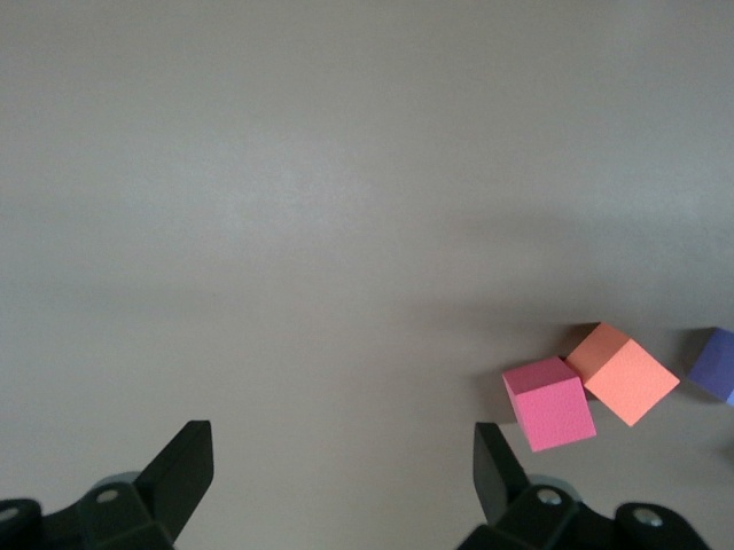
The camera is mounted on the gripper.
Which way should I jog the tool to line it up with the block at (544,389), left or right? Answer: For the block at (544,389), it's right.
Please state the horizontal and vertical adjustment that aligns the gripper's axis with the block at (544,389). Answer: You'd move 0.170m to the right and 0.060m down.
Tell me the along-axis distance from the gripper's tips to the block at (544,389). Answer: About 0.240m, forward only.
